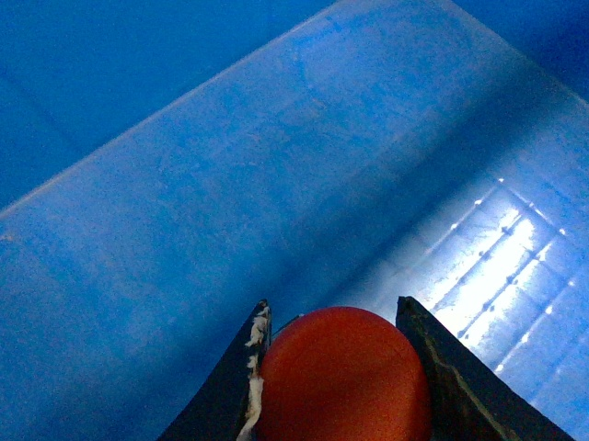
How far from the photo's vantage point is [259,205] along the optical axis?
0.703 feet

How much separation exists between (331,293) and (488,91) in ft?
0.579

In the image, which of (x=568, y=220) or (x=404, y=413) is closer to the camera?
(x=404, y=413)

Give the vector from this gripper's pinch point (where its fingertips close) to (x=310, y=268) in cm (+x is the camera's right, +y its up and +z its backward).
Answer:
(-0.5, 0.2, -10.6)

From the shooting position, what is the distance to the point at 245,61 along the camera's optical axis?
0.804 ft

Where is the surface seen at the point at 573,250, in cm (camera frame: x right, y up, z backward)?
(15.6, -1.0, -21.3)

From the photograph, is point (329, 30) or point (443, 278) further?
point (329, 30)

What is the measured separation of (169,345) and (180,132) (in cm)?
12.4

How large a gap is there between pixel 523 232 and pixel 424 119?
0.090 m

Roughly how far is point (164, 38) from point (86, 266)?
0.418 ft

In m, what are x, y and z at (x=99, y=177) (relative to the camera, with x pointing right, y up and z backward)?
(-0.115, 0.031, -0.209)

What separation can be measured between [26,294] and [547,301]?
271 mm

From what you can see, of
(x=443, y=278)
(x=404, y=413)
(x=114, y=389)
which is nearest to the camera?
(x=404, y=413)

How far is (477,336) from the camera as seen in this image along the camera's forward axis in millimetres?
191

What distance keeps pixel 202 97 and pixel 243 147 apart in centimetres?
4.4

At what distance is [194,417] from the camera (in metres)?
0.061

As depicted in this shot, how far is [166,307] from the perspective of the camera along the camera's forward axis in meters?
0.190

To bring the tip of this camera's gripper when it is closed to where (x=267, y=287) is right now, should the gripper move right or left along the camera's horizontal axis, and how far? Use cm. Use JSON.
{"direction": "left", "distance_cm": 2.8}

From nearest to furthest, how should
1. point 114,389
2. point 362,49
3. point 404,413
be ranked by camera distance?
point 404,413, point 114,389, point 362,49

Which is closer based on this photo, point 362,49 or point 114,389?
point 114,389

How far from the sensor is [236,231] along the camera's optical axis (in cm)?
20.7

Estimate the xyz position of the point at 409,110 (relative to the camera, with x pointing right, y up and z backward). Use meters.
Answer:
(0.067, 0.077, -0.233)

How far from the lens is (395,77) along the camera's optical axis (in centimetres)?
24.0

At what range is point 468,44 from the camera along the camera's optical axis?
26.0 cm

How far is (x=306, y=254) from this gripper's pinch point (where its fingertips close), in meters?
0.110

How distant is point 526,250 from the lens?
0.212 m

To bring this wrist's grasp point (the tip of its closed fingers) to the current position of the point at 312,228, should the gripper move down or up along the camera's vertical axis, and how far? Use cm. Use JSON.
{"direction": "up", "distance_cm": 2.5}
